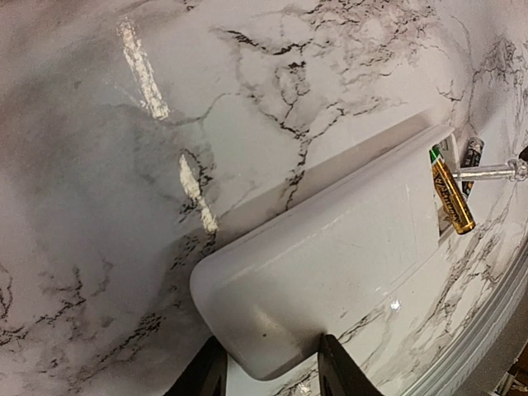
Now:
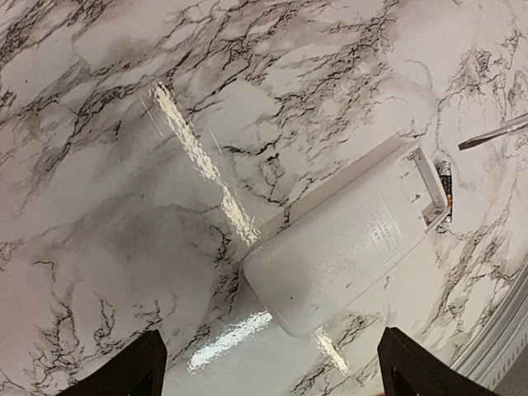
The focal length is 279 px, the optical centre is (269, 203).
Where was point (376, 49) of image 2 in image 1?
out of view
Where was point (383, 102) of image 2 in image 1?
[428, 48]
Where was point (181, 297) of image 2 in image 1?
[117, 267]
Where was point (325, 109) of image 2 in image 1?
[369, 28]
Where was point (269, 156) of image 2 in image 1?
[292, 61]
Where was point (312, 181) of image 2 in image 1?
[343, 113]
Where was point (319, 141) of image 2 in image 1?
[359, 64]
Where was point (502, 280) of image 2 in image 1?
[488, 282]
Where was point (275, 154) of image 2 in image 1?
[301, 62]
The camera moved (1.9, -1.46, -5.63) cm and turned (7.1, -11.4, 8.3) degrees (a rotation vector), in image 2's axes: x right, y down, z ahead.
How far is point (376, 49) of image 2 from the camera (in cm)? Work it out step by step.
Same point in image 1: out of view, so can't triangulate
Depth ≈ 16.1 cm
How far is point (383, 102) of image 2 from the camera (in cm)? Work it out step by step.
Same point in image 1: (428, 48)
Lens distortion: too large to triangulate
Depth ≈ 16.2 cm
